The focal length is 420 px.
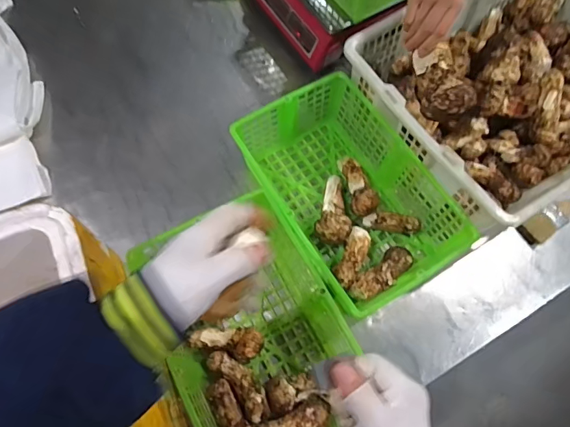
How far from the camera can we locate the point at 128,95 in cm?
78.6

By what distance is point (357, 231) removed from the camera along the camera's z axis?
2.085ft

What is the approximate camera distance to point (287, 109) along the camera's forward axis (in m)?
0.66

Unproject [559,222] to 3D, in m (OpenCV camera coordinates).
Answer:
(0.447, 0.015, 0.677)

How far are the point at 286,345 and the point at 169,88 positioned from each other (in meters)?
0.52

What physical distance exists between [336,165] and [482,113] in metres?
0.24

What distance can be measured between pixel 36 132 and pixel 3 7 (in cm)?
34.1

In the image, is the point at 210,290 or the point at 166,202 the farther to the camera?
the point at 166,202

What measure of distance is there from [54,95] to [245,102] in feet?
1.31

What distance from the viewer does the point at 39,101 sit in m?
0.76

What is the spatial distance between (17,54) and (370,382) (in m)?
0.86

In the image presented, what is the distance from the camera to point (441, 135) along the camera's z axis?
684 millimetres

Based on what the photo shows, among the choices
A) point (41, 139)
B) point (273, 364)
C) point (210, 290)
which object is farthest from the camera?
point (41, 139)

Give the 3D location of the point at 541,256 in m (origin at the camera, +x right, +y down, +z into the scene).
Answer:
(0.411, 0.069, 0.665)

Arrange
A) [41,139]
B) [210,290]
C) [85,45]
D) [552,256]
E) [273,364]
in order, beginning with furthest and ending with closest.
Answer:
[85,45] → [41,139] → [552,256] → [273,364] → [210,290]

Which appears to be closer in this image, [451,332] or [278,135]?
[451,332]

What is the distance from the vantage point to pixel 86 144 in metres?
0.73

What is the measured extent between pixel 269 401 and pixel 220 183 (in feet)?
1.18

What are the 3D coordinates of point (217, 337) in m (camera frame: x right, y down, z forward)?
(-0.094, 0.173, 0.580)

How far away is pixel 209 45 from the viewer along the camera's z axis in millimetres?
832

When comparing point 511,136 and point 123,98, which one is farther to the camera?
point 123,98

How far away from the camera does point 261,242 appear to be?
13.42 inches

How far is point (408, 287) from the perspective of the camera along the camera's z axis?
54.3 centimetres
